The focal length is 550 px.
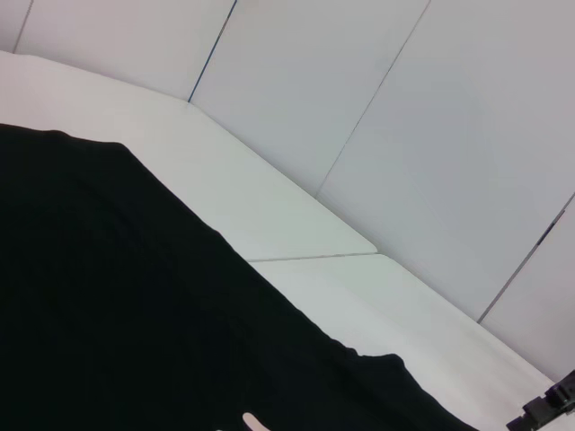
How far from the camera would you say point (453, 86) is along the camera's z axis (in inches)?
36.63

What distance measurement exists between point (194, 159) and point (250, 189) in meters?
0.103

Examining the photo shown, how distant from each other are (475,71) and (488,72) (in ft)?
0.066

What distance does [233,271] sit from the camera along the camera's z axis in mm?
603

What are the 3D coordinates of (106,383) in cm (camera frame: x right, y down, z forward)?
(-11.5, 10.9, 36.5)

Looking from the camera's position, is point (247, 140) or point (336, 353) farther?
point (247, 140)

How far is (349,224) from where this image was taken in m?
1.036

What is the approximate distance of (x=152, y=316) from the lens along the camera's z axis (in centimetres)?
45.6

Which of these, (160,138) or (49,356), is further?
(160,138)

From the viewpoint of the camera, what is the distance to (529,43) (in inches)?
34.24

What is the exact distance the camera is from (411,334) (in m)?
0.715

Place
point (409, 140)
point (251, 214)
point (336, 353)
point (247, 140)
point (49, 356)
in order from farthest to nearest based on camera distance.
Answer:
point (247, 140)
point (409, 140)
point (251, 214)
point (336, 353)
point (49, 356)

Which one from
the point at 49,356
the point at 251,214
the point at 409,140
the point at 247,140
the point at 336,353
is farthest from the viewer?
the point at 247,140

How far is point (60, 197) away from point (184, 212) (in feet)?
0.526

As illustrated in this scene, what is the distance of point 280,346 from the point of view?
1.699 feet

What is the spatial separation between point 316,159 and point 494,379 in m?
0.522

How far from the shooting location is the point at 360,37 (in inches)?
39.94

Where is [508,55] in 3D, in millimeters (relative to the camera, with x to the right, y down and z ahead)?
(363, -263, 886)

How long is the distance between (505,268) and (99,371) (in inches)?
27.94

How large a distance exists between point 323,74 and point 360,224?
0.297m

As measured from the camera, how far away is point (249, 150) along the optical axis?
1130 mm

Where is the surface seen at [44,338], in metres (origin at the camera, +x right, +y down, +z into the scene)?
(-0.160, 0.080, 0.373)

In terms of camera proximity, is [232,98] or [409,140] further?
[232,98]
